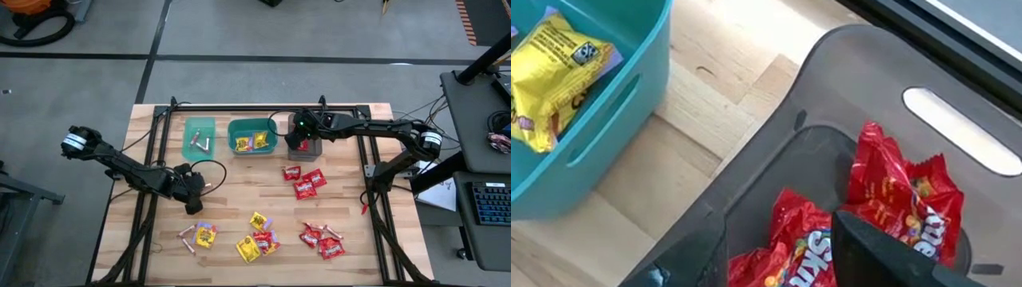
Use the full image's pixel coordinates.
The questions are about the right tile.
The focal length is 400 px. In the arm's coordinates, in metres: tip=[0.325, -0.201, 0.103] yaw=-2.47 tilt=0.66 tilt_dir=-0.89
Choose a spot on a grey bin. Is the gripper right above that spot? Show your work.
Grey bin: at (1001, 209)
Spot straight below the gripper: (773, 259)
Error right in the picture ≈ 0.108 m
Error up in the picture ≈ 0.022 m
Picture right, in the arm's axes = (cos(yaw), sin(yaw)) = (cos(-2.47), sin(-2.47)) = (-0.783, -0.622)
Picture up, in the arm's axes = (-sin(yaw), cos(yaw)) = (0.622, -0.783)
Move = error right × picture right + error up × picture up = 0.108 × (-0.783, -0.622) + 0.022 × (0.622, -0.783) = (-0.071, -0.084) m
New position = tip + move = (0.325, -0.201) + (-0.071, -0.084) = (0.254, -0.285) m
Length of the move = √((-0.071)² + (-0.084)²) = 0.110 m
Lined up (within 0.02 m)? 0.110 ≥ 0.02, so no
